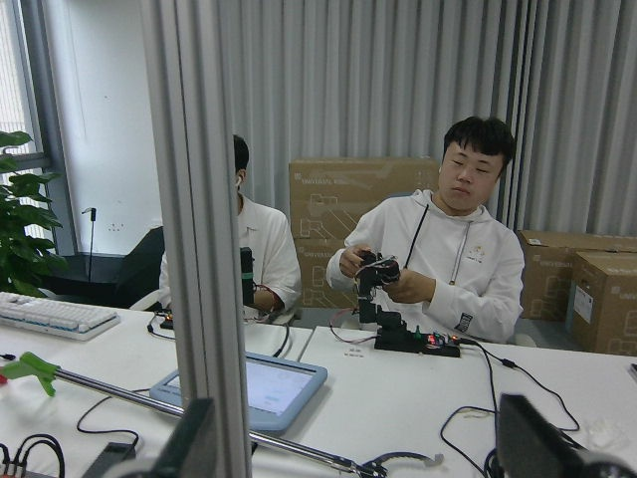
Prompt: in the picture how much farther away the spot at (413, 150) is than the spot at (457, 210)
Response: about 1.78 meters

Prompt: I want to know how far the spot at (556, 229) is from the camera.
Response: about 3.13 meters

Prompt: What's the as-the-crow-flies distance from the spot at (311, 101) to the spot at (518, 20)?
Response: about 1.40 meters

